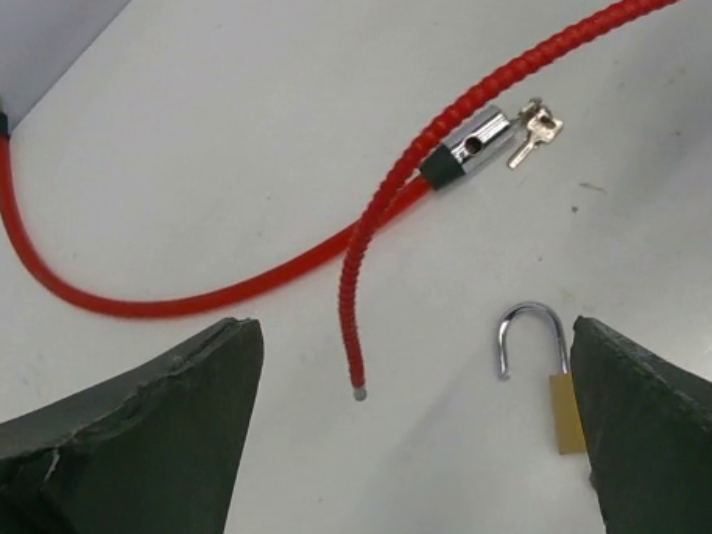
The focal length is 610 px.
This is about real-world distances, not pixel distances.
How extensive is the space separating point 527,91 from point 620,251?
12.4 centimetres

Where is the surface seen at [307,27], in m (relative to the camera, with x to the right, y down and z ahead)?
(-0.037, -0.188, 0.480)

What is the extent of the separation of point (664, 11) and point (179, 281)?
1.204 ft

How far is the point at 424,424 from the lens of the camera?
33.6cm

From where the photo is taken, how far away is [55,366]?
18.25 inches

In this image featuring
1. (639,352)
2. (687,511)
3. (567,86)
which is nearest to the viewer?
(687,511)

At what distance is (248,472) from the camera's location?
14.58 inches

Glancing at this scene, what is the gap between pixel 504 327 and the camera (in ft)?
1.094

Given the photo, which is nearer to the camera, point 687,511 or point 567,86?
point 687,511

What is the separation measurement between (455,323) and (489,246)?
0.050 m

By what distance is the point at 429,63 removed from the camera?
16.51 inches

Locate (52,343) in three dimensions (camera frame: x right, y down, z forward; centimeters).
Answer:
(-22.4, 5.6, 47.3)

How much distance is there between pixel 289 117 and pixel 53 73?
0.935 ft

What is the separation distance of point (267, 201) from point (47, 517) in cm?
37.4

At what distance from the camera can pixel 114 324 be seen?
45.4 centimetres

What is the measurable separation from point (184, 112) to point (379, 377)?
28.2 cm

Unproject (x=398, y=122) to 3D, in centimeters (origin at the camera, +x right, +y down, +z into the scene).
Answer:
(2.9, -9.8, 41.3)

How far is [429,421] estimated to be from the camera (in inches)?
13.19

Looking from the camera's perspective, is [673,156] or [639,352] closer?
[639,352]

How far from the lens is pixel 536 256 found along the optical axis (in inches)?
13.43

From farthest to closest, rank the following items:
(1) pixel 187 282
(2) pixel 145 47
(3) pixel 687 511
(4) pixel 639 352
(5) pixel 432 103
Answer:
(2) pixel 145 47 > (1) pixel 187 282 > (5) pixel 432 103 > (4) pixel 639 352 > (3) pixel 687 511

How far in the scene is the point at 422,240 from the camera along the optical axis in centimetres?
37.4

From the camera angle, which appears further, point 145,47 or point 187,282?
point 145,47
